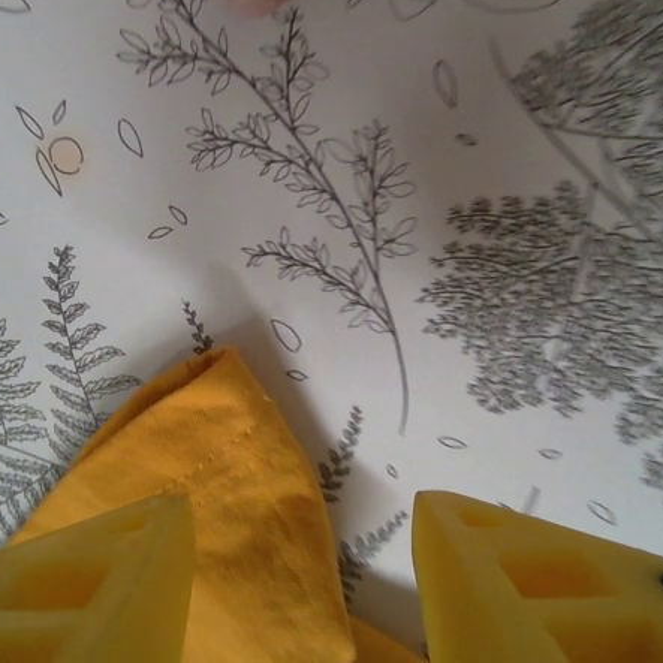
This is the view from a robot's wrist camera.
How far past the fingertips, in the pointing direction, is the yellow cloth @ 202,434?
29 mm
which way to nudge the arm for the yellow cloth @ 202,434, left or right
Left
